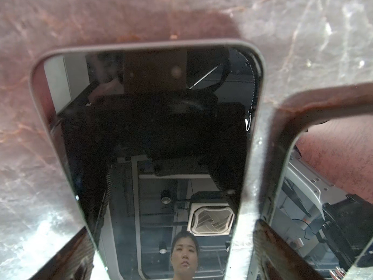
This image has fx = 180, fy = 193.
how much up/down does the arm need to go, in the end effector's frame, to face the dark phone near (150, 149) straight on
0.046 metres up
